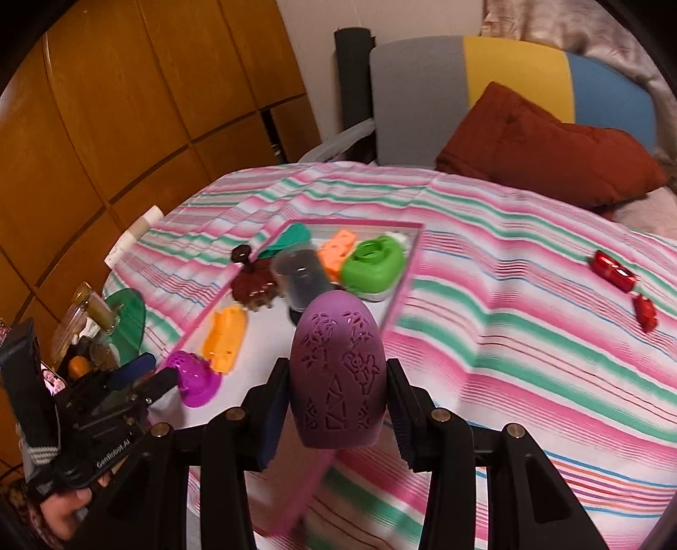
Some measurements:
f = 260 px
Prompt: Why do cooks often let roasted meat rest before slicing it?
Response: Resting helps the meat keep more of its juices when it is cut.

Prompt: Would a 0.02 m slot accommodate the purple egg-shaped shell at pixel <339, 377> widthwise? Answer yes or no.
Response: No

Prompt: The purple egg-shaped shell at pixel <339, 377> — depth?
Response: I'd say 0.10 m.

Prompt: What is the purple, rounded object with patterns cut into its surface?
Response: It is a purple egg-shaped shell with a decorative pattern.

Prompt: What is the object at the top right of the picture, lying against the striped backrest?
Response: It is a reddish-brown pillow.

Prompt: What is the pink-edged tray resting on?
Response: A striped cloth.

